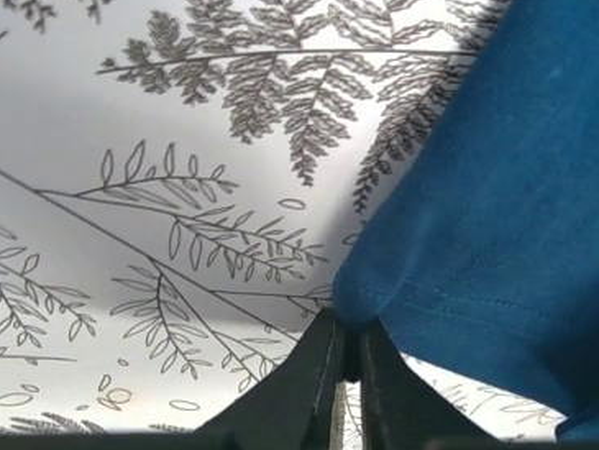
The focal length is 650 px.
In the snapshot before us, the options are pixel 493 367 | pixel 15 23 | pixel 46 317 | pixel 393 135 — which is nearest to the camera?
pixel 15 23

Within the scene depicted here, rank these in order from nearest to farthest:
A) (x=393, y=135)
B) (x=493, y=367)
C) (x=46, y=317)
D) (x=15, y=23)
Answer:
(x=15, y=23) < (x=393, y=135) < (x=46, y=317) < (x=493, y=367)

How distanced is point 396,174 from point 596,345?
0.088 metres

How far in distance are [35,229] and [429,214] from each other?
74mm

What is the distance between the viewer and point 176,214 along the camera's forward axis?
121 mm

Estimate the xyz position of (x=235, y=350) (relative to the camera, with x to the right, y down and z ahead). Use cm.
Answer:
(-1.5, 3.0, 15.2)

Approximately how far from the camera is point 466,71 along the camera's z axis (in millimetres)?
107

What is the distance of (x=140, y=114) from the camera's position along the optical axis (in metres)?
0.106

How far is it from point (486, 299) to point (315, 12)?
0.281 feet

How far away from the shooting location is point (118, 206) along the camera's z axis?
118mm

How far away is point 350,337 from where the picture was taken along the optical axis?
0.422 feet

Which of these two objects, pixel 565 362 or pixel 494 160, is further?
pixel 565 362

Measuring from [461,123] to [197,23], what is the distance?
4.8 centimetres

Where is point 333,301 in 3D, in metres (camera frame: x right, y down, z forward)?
(0.008, 0.016, 0.138)

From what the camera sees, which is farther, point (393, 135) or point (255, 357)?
point (255, 357)

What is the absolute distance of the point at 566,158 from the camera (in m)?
0.125

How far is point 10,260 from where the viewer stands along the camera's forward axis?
0.408 feet

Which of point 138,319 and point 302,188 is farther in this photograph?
point 138,319

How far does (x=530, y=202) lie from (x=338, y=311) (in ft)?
0.153

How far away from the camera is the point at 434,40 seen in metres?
0.103

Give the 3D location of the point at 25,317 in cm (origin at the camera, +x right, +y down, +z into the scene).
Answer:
(-5.6, 1.9, 13.6)

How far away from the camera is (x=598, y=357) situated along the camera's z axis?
170 millimetres

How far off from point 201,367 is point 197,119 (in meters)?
0.070
